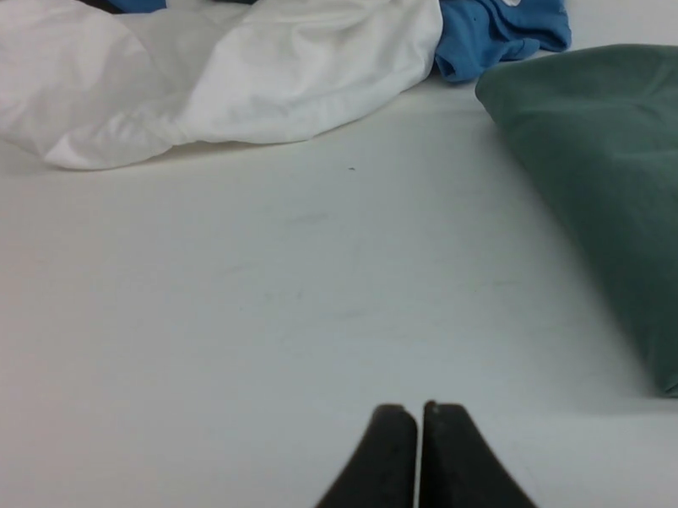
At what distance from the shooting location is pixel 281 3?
0.440 meters

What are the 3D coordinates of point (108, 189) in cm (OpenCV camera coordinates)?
(-12.0, -3.4, 41.3)

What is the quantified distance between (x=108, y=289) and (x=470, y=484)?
0.289m

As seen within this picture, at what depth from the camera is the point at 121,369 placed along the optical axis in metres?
0.313

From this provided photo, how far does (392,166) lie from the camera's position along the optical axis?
0.413m

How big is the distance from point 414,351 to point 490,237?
0.270 feet

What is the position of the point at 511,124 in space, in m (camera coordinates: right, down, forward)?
(0.089, -0.067, 0.388)

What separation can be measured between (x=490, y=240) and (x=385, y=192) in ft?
0.214

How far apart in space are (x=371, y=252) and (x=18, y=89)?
23.9 cm

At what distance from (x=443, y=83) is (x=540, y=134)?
0.130 meters

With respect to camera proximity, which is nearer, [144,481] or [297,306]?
[144,481]

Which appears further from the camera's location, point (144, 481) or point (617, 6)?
point (617, 6)

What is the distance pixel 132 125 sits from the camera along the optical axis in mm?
416

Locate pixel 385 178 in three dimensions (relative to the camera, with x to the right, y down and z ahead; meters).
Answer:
(0.025, -0.040, 0.405)

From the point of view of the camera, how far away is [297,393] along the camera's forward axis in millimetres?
296

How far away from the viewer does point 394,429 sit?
4.10 inches

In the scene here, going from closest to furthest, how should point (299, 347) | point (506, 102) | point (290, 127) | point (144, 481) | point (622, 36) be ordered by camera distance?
point (144, 481) < point (299, 347) < point (506, 102) < point (290, 127) < point (622, 36)

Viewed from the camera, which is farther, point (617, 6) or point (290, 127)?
point (617, 6)

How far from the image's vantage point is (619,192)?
32.1 centimetres

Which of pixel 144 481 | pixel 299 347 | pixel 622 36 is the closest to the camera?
pixel 144 481

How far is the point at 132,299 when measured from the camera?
1.131 feet

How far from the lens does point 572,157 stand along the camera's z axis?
348 millimetres

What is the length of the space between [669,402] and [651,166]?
109mm
